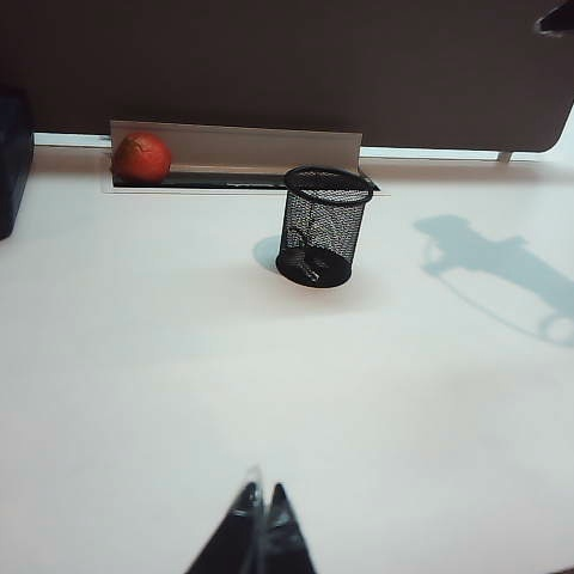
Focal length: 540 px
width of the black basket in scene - 7.6 centimetres.
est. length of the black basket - 12.4 centimetres.
